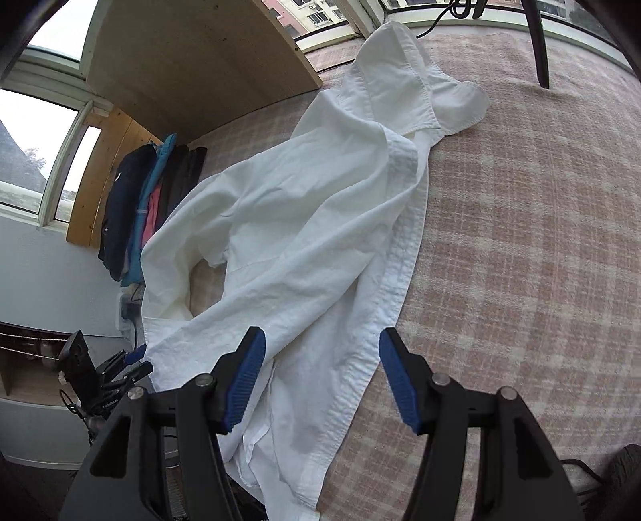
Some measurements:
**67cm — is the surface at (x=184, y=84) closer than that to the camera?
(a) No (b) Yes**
b

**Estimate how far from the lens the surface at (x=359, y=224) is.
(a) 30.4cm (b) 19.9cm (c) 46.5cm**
b

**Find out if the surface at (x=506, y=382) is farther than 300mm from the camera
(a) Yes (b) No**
b

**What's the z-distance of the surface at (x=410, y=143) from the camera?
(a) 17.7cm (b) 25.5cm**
a

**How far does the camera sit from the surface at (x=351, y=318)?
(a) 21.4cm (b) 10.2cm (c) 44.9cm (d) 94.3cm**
a

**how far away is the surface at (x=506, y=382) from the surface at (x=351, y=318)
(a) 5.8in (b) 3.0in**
a

